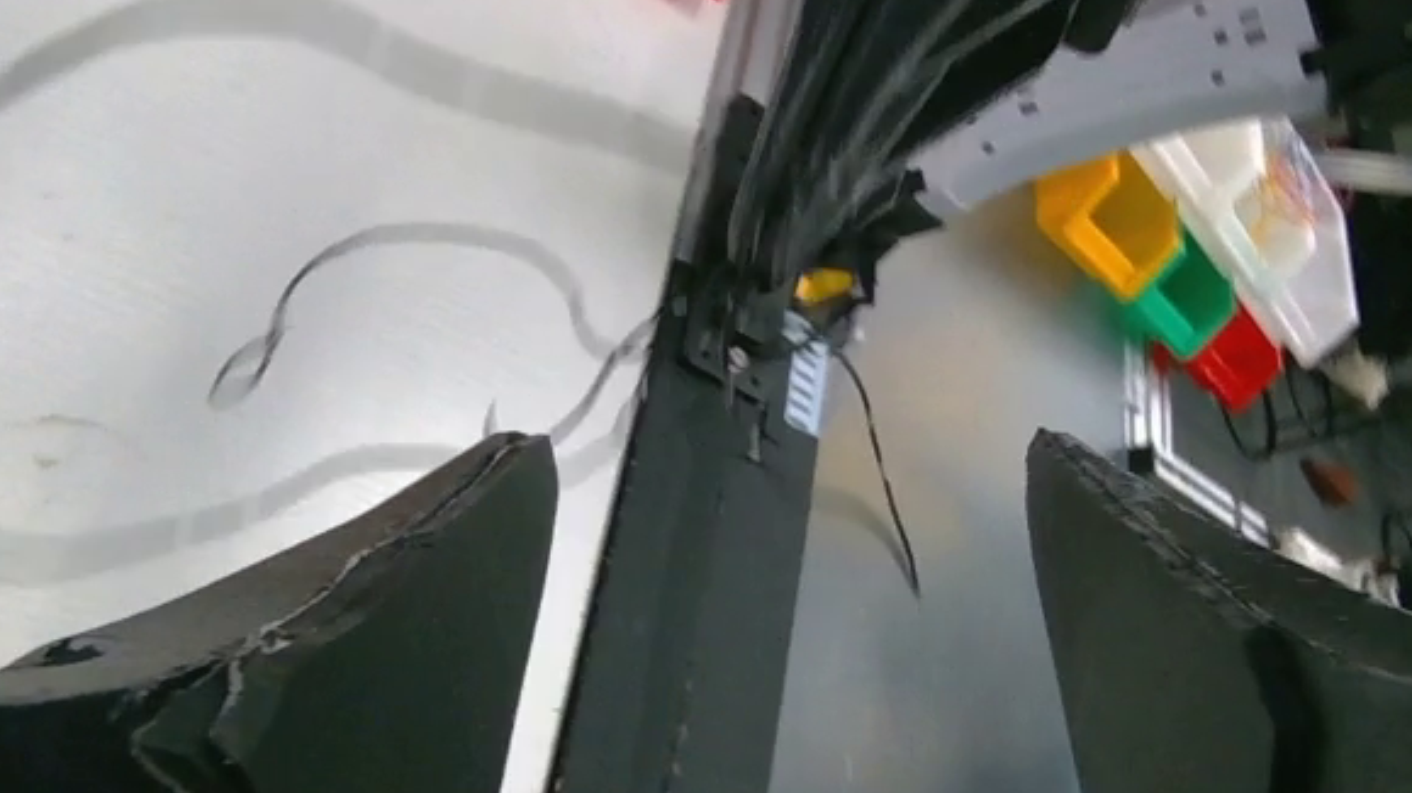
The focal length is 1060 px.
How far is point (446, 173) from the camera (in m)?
0.518
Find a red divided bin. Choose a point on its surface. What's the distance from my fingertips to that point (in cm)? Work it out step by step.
Where the fingertips would meet: pixel (787, 456), depth ≈ 14.9 cm
Red divided bin: pixel (1237, 363), depth ≈ 107.4 cm
Ahead = object depth − fingertip depth = 107.4 − 14.9 = 92.5 cm
Right of the fingertips ≈ 44.9 cm
Down from the fingertips ≈ 2.0 cm
Straight-line distance = √(ahead² + right² + down²) = √(92.5² + 44.9² + 2.0²) = 102.8 cm
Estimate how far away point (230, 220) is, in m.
0.437
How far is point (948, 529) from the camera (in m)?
0.733
